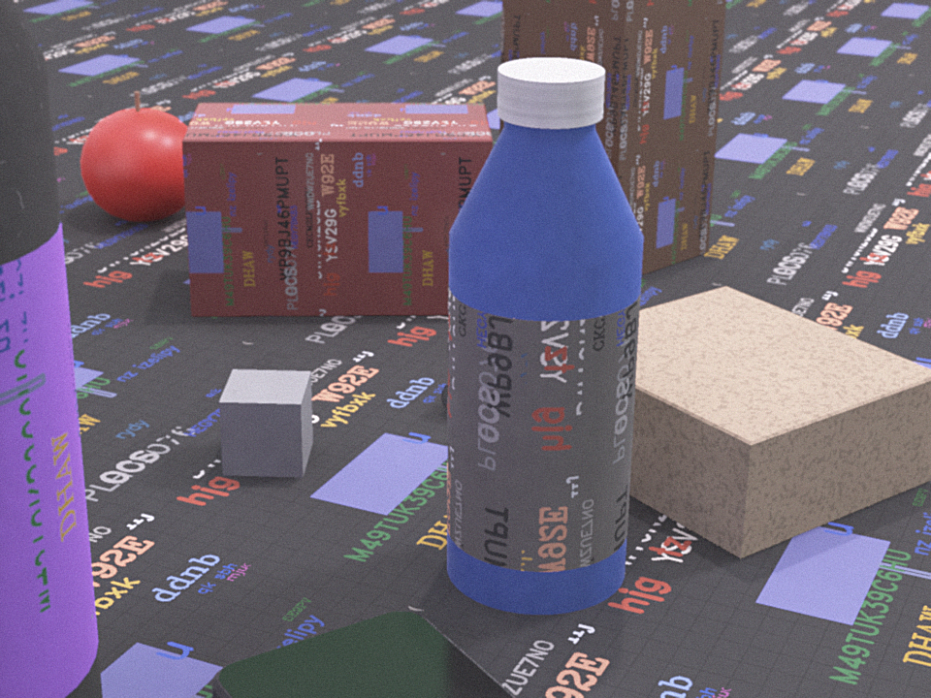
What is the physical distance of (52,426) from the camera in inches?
14.39

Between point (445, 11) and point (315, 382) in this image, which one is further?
point (445, 11)

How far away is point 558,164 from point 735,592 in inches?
5.92

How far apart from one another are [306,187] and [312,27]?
0.621 m

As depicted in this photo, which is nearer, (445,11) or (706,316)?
(706,316)

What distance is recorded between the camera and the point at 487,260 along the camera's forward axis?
461mm

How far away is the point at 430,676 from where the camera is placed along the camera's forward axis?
45.3cm

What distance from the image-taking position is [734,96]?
109.9cm

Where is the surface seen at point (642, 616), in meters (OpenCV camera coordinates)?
(0.054, 0.081, 0.498)

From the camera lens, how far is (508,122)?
18.23 inches

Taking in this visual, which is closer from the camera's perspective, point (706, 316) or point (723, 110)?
point (706, 316)

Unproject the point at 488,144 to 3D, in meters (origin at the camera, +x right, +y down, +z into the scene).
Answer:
(0.010, -0.086, 0.695)

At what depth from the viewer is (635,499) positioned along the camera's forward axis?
0.568 meters

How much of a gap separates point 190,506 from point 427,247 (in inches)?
7.73

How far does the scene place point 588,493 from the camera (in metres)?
0.486

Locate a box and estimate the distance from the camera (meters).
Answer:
(769, 421), 0.529 meters

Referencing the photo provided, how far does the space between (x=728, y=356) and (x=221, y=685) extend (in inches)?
8.82

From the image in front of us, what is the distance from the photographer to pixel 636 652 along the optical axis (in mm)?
480
